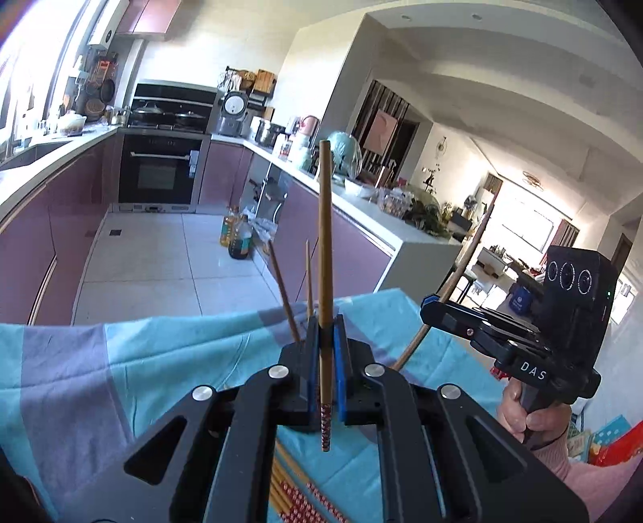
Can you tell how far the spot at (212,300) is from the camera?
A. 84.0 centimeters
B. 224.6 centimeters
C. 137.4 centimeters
C. 137.4 centimeters
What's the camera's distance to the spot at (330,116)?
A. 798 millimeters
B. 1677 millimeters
B. 1677 millimeters
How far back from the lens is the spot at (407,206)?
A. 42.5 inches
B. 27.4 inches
A. 42.5 inches
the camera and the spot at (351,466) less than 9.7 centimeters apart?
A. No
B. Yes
A. No
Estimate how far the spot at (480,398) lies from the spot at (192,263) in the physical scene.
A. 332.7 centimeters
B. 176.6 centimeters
B. 176.6 centimeters
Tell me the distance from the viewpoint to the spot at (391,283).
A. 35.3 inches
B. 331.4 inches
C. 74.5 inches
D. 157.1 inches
A. 35.3 inches
